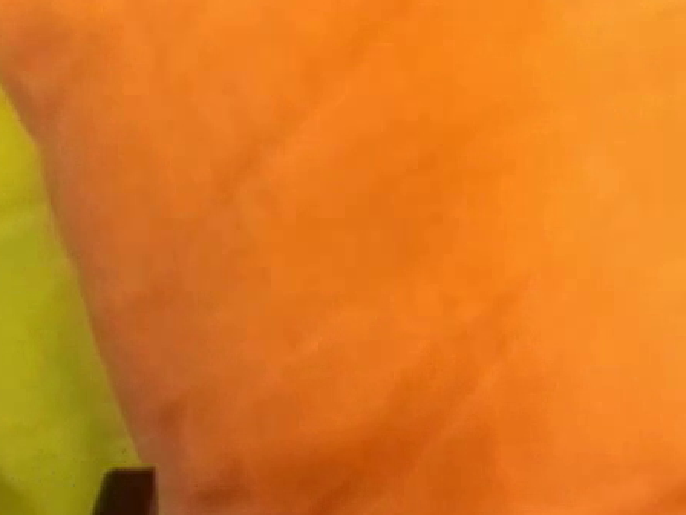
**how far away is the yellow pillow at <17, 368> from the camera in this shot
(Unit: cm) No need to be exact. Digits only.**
26

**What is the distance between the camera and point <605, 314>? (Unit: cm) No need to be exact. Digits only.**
16

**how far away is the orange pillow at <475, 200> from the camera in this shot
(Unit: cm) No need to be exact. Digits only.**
16

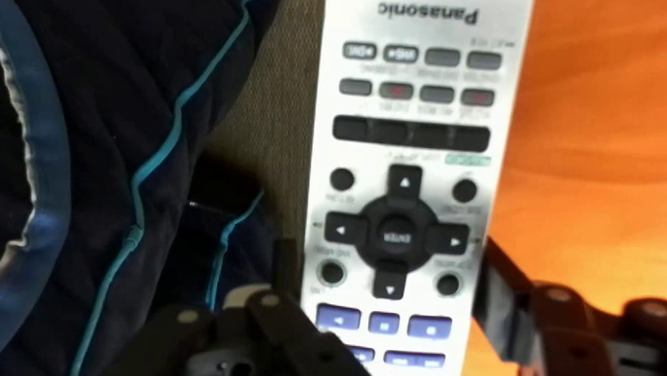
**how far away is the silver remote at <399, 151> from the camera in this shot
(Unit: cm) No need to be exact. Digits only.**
13

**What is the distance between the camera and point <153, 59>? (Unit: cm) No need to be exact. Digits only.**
27

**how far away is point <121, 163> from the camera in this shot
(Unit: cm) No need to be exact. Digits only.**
24

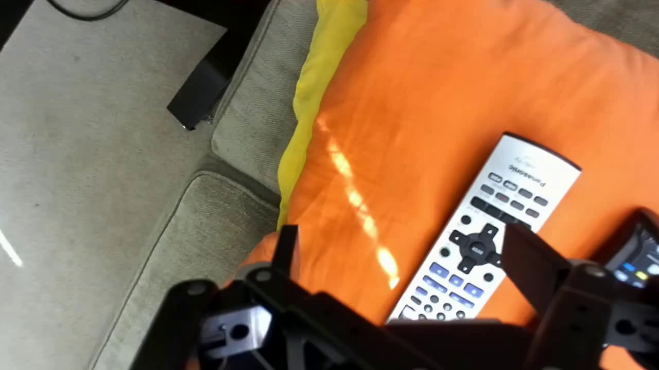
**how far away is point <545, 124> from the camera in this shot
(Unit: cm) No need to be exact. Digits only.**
26

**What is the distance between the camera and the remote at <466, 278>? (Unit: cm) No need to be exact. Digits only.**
27

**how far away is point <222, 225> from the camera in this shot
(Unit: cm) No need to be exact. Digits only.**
53

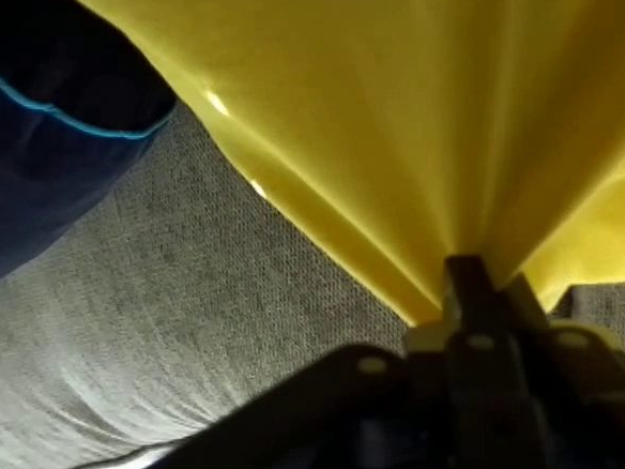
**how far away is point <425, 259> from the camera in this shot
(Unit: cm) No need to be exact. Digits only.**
16

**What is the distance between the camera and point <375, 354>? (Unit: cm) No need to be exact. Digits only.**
12

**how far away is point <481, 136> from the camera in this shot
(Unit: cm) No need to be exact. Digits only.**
16

